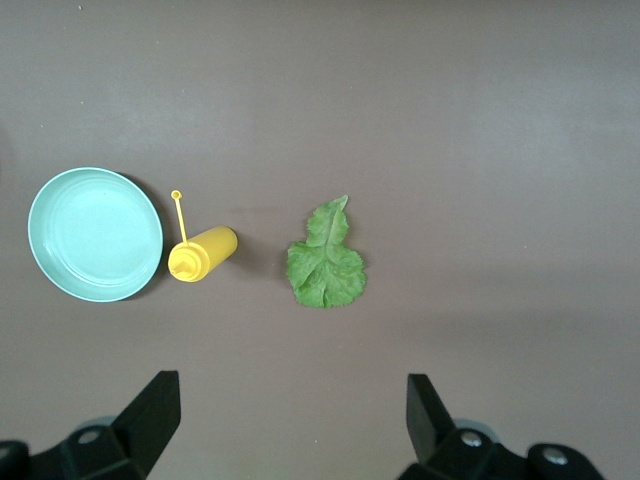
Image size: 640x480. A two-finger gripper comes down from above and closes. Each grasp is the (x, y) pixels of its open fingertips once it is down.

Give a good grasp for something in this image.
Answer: [[161, 245], [230, 266]]

